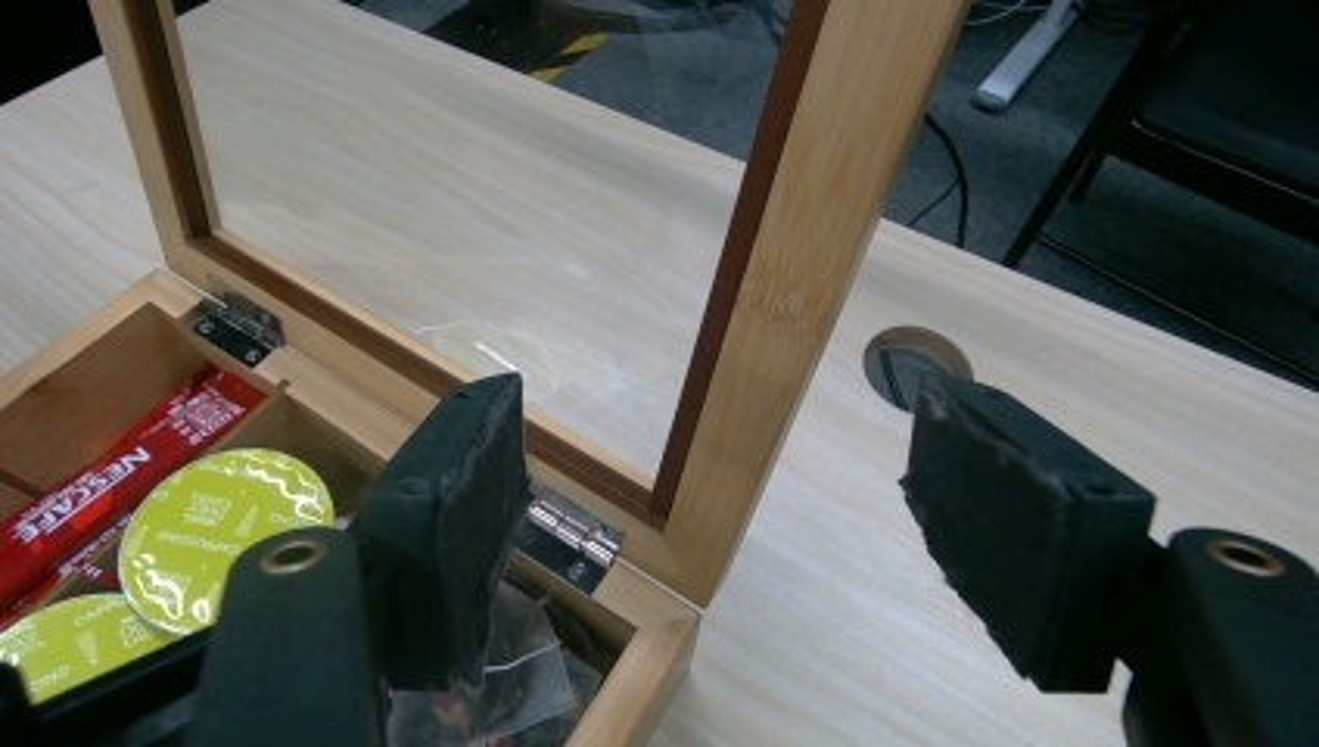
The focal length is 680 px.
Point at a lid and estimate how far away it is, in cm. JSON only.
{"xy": [396, 191], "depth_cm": 18.0}
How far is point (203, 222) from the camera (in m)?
0.227
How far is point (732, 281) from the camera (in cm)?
13.1
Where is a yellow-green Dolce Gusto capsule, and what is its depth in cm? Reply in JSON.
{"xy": [244, 493], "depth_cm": 19.4}
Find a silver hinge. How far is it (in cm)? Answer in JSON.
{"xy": [570, 540], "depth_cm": 18.8}
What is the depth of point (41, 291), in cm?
33.3
